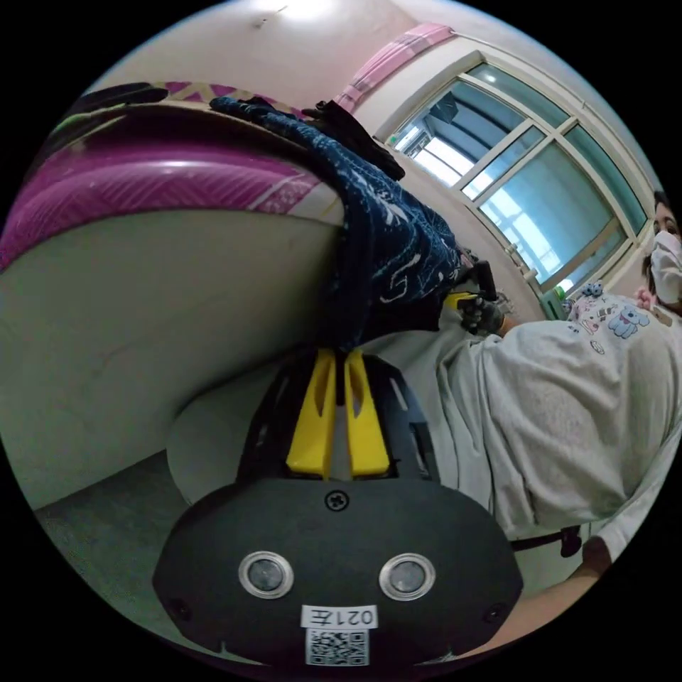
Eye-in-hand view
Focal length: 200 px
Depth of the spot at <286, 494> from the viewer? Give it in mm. Roughly 46 millimetres.
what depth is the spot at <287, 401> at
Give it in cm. It's about 8.3 centimetres away.
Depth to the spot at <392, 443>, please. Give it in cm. Close to 6.8 centimetres.
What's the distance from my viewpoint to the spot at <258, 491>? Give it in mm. About 46 millimetres.
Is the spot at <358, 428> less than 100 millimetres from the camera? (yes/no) Yes
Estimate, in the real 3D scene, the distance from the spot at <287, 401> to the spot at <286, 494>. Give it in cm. Somewhere around 4.2 centimetres.
